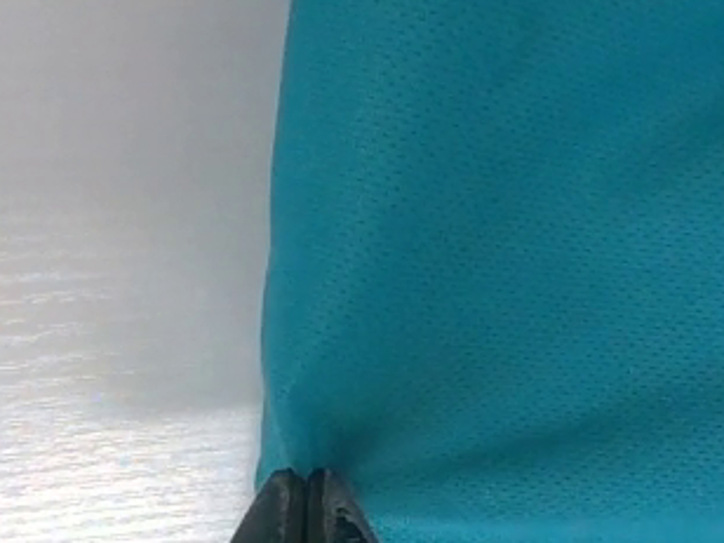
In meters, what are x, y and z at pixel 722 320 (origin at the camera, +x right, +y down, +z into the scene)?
(0.064, 0.009, 0.166)

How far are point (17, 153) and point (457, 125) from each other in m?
0.07

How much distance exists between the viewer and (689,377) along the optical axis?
0.17 m

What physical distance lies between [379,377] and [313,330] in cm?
1.4

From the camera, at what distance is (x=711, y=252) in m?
0.16

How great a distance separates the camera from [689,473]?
170 millimetres

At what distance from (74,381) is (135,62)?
5.7 cm

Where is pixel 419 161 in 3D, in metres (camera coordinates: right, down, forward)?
(0.009, -0.018, 0.156)

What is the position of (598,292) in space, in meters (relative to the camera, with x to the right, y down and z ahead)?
(0.041, 0.004, 0.164)

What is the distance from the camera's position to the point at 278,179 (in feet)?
0.52

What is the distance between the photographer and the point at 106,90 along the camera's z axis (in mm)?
156

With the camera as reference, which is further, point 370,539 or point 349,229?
point 349,229

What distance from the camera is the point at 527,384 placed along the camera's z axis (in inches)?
6.47

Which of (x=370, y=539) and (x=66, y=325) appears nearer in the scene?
(x=370, y=539)

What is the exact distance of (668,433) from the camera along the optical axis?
0.551ft

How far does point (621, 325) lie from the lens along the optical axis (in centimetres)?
16.5

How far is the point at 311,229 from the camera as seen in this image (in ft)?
0.52

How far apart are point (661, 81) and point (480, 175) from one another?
3.4 centimetres
